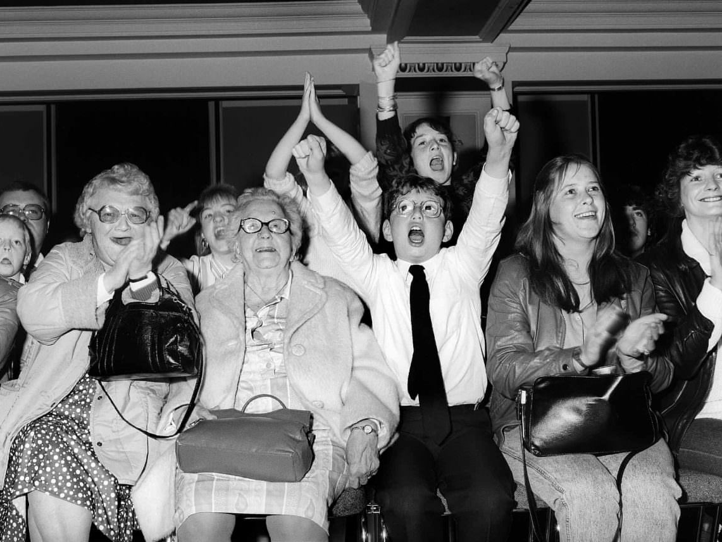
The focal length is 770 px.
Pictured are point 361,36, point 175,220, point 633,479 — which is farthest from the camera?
point 361,36

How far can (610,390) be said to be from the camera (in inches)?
103

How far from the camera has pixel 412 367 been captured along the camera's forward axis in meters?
2.97

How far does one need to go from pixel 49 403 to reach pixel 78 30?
476 centimetres

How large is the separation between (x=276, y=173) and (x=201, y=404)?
1.13 meters

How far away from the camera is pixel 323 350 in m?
2.90

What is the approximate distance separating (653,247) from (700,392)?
2.16 feet

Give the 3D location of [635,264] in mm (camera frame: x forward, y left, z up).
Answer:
(3090, -1100, 27)

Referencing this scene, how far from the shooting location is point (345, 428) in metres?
2.73

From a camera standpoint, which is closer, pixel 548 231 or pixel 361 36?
pixel 548 231

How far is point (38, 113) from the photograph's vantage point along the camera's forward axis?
7.59 metres

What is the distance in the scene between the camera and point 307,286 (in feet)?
9.92

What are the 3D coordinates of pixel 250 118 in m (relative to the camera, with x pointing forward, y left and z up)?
(7.63, 1.09, 1.51)

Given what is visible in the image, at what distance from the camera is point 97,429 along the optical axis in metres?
2.75

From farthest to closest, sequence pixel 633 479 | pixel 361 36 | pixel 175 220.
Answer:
pixel 361 36, pixel 175 220, pixel 633 479

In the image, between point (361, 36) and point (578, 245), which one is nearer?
point (578, 245)

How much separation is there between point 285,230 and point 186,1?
4119 mm

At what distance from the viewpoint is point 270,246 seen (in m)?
2.99

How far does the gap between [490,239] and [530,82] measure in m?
4.52

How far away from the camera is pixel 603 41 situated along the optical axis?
23.1 feet

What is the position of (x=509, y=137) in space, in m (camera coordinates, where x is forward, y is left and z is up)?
(3.05, -0.59, 0.53)

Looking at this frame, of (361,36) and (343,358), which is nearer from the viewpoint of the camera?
(343,358)

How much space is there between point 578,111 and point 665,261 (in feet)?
16.6
